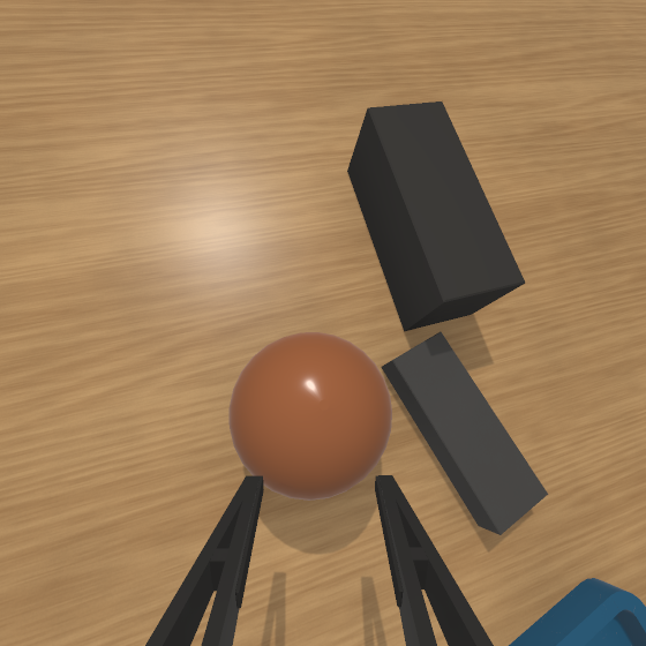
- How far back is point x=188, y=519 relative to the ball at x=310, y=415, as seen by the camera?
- 0.043 meters
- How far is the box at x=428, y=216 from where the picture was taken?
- 0.171 meters
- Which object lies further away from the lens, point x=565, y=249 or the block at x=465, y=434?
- Point x=565, y=249
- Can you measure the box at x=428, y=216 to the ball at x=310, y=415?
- 0.112 meters
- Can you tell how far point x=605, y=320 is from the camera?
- 0.230 meters
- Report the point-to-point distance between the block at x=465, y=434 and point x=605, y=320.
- 0.137 meters
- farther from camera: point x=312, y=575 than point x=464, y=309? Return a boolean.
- False
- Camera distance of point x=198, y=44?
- 0.244 meters
